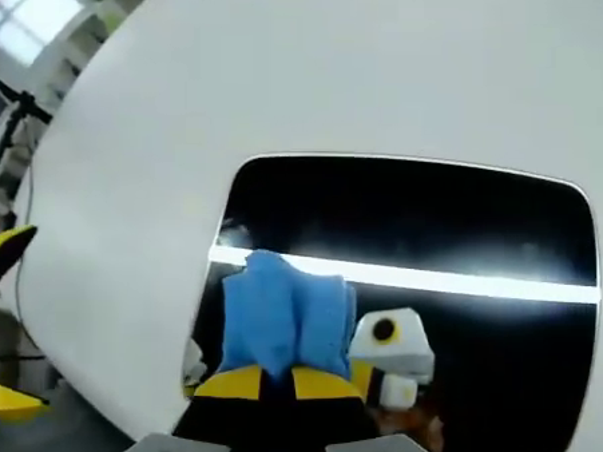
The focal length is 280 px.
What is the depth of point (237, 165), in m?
0.187
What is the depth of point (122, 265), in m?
0.207
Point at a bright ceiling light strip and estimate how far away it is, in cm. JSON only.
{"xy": [371, 274], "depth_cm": 12.4}
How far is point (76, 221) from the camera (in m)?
0.266
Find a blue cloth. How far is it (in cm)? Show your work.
Location: (288, 316)
Edges: (225, 312), (353, 318)
Apparent span = √((353 - 225)² + (318 - 312)²) = 128 px
Real span ≈ 5.4 cm
Depth = focal length × real span / apparent span = 280 × 5.4 / 128 = 11.8 cm
